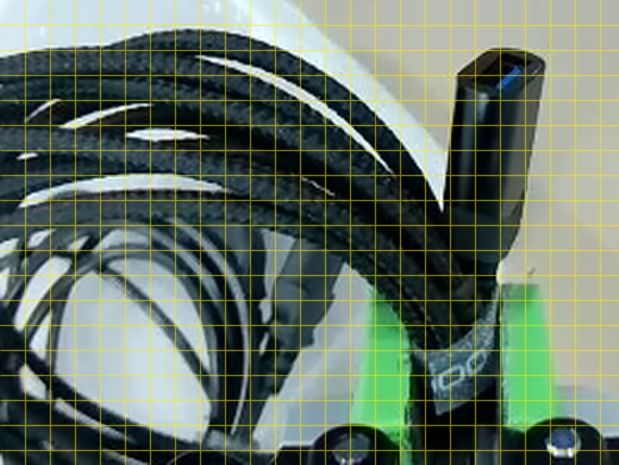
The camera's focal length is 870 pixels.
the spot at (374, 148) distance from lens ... 139mm
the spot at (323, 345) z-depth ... 347mm
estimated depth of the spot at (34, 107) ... 135mm
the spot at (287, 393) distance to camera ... 353mm
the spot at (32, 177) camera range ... 132mm
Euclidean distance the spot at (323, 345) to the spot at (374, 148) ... 216mm
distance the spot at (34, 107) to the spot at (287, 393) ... 236mm
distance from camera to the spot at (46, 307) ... 376mm
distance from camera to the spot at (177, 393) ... 379mm
